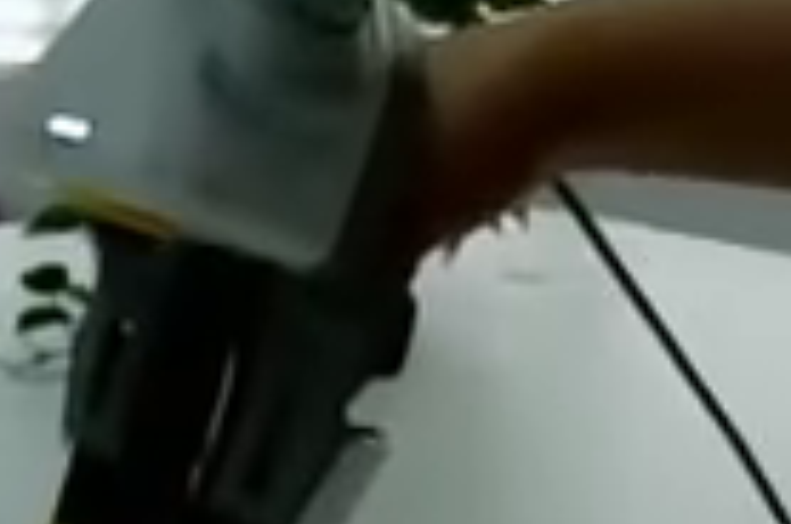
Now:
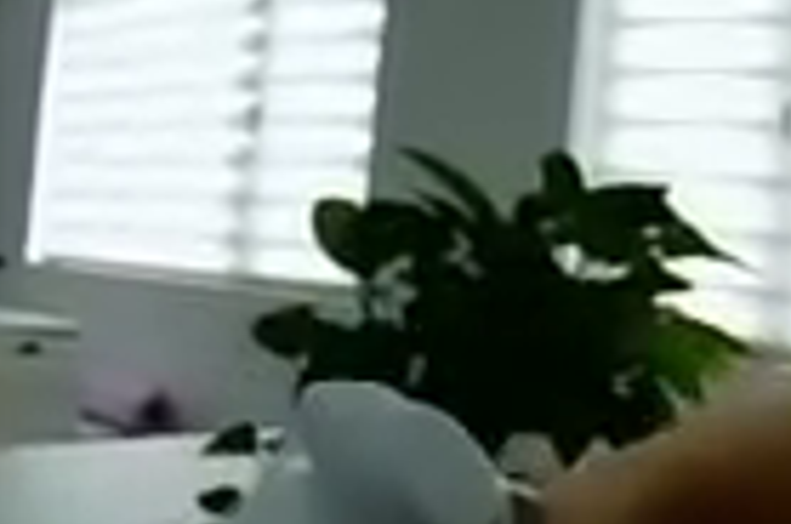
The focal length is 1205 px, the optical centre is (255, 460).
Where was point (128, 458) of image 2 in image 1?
out of view
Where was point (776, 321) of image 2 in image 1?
hidden
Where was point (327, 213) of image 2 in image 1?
out of view
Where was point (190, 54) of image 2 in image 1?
out of view
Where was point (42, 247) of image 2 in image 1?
out of view
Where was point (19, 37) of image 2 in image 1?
out of view
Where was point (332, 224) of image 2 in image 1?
out of view
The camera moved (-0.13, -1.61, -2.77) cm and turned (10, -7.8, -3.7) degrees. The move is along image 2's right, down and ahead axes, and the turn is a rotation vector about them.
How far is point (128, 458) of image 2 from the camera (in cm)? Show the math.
In image 1: out of view, so can't triangulate
Estimated depth ~ 143.0 cm
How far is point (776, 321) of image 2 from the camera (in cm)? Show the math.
In image 1: hidden, so can't triangulate
Estimated depth ~ 234.6 cm
